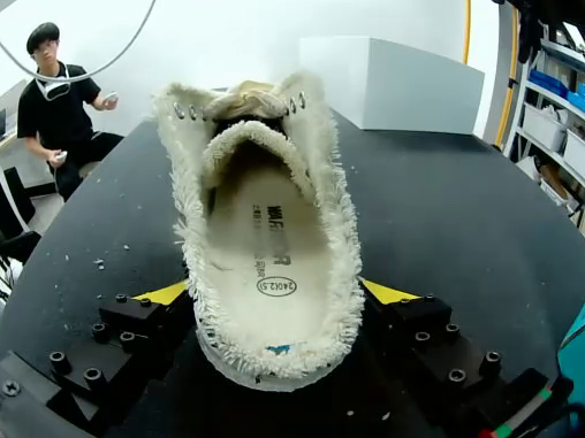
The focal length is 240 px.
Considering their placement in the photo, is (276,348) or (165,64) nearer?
(276,348)

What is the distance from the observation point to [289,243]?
12.7cm

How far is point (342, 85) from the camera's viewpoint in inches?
14.19

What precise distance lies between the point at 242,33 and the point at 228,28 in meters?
0.09

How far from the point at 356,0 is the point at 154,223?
1603 mm

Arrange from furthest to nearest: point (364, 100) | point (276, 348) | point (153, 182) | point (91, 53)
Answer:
point (91, 53) → point (364, 100) → point (153, 182) → point (276, 348)

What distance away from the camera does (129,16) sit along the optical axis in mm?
797

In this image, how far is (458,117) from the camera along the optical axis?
1.162 feet

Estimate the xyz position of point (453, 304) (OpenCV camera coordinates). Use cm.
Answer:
(10.1, 5.5, 12.1)

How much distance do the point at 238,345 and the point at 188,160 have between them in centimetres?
8.1

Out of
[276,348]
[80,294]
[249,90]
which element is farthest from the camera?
[249,90]

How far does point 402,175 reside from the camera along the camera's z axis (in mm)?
236

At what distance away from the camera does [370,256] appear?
0.15 metres

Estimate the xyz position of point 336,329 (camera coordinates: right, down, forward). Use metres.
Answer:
(0.016, 0.038, 0.077)

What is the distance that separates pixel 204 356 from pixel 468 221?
22.7 centimetres

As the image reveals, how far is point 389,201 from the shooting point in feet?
0.65

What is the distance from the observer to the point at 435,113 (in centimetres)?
34.0

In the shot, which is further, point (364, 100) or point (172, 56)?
point (172, 56)

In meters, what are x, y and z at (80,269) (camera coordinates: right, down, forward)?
(-0.152, 0.041, 0.123)

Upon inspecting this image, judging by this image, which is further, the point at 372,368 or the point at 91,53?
the point at 91,53

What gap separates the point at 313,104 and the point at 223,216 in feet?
0.27

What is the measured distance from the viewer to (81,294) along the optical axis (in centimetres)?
10.9

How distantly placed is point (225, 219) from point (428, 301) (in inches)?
4.44
